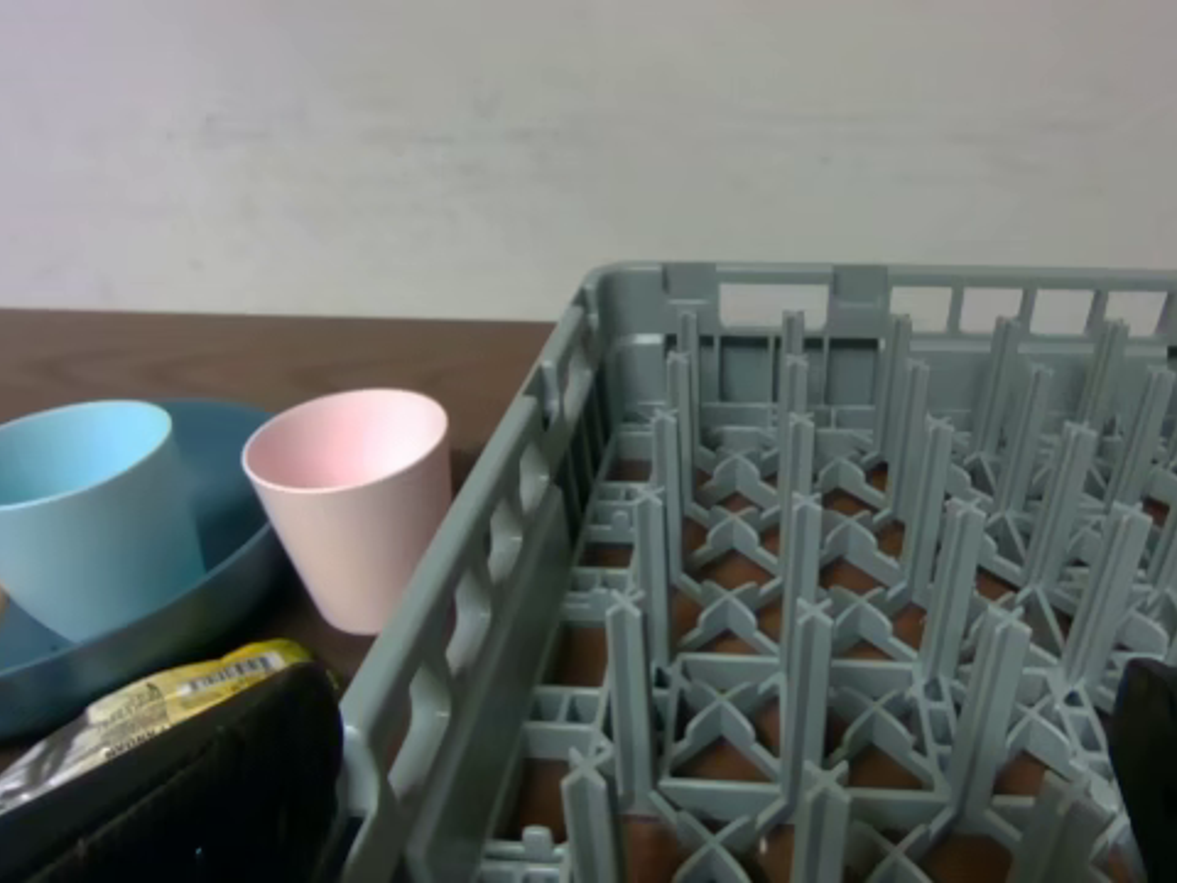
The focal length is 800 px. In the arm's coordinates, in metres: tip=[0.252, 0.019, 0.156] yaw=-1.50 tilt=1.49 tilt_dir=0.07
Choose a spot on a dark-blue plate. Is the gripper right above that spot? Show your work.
Dark-blue plate: at (47, 675)
Where the gripper would land: below the image
Offset right in the image ≈ -0.223 m
Offset up in the image ≈ 0.123 m
Image right, in the arm's axes = (cos(yaw), sin(yaw)) = (cos(-1.50), sin(-1.50)) = (0.071, -0.997)
Image up, in the arm's axes = (-sin(yaw), cos(yaw)) = (0.997, 0.071)
Move = offset right × image right + offset up × image up = -0.223 × (0.071, -0.997) + 0.123 × (0.997, 0.071) = (0.107, 0.231) m
Target = tip + move = (0.252, 0.019) + (0.107, 0.231) = (0.359, 0.250) m
Distance to move = √(0.107² + 0.231²) = 0.255 m
Lined up (within 0.02 m)? 0.255 ≥ 0.02, so no
